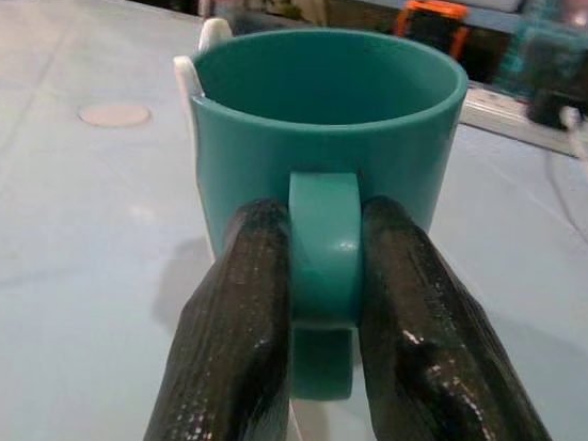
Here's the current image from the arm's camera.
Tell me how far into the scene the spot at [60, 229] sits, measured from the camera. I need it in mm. Around 201 millimetres
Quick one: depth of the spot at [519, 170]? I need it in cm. Around 34.2 centimetres
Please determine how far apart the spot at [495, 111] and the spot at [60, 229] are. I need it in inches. Around 14.5 inches
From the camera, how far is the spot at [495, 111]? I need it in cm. Around 39.4 centimetres
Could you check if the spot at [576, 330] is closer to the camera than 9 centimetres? No
